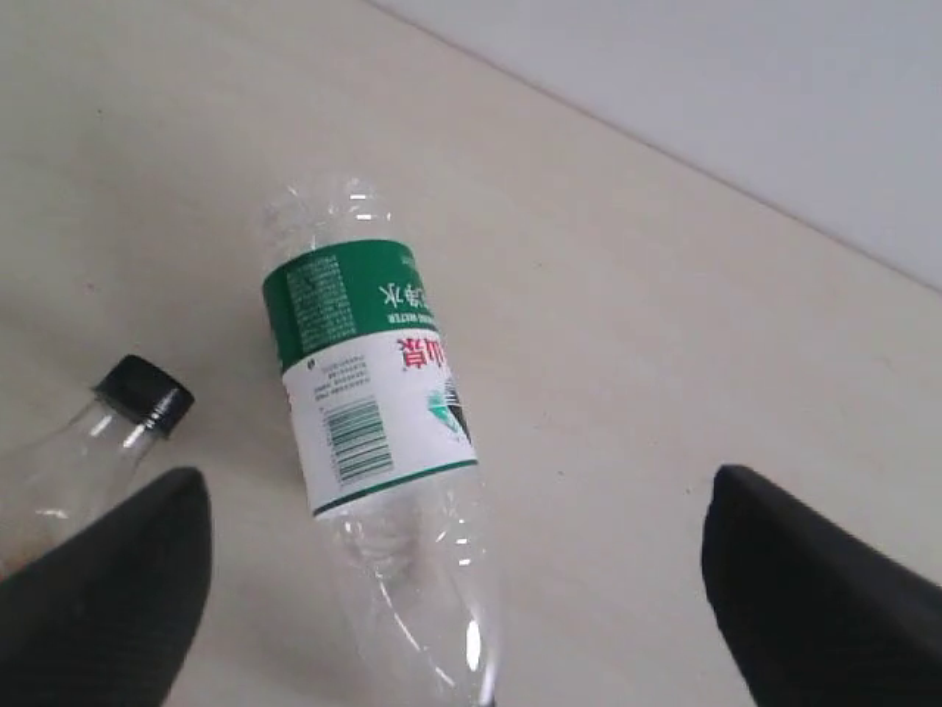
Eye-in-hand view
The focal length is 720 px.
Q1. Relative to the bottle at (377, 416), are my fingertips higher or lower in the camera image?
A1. lower

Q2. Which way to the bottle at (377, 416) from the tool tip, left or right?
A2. left

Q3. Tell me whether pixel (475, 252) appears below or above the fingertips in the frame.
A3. above

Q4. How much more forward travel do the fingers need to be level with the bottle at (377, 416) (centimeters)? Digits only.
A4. 11.6

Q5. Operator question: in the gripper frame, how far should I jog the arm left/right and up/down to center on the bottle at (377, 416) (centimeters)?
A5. left by 2.9 and down by 4.2

